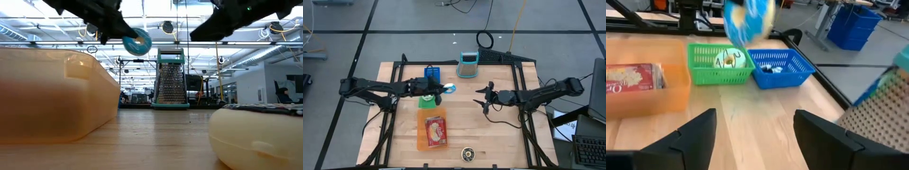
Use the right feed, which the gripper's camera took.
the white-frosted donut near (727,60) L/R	left
